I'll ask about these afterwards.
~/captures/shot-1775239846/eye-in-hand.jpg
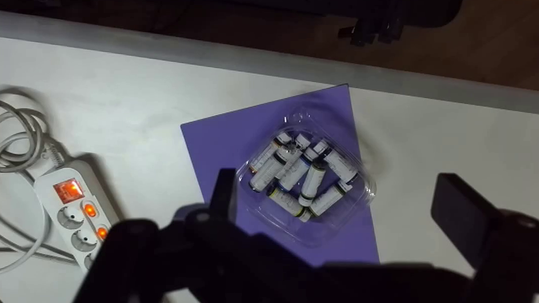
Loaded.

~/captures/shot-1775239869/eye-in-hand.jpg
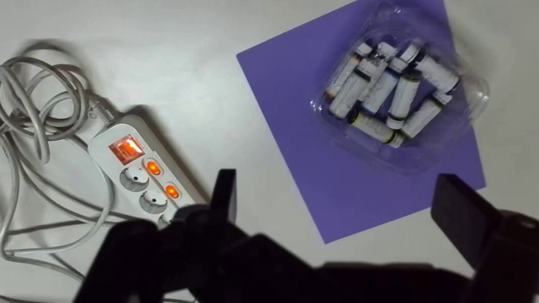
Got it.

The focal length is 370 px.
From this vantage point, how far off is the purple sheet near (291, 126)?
Roughly 506 mm.
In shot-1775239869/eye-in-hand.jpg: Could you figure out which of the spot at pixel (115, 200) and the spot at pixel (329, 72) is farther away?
The spot at pixel (115, 200).
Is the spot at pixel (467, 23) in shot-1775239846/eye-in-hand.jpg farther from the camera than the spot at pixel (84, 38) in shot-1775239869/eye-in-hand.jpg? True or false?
True.
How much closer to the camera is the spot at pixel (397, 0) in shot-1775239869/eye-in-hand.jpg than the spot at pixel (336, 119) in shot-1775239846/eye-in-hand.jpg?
122 mm.
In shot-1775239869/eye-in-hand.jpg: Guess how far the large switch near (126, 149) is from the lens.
Roughly 473 mm.
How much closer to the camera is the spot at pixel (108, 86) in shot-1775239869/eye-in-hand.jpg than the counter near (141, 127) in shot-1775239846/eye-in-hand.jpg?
76 mm.
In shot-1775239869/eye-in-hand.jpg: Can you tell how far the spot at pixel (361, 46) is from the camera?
Roughly 438 mm.
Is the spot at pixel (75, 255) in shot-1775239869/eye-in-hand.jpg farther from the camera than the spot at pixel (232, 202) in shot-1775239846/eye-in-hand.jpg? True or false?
True.
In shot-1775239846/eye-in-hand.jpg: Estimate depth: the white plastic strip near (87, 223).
Roughly 555 mm.
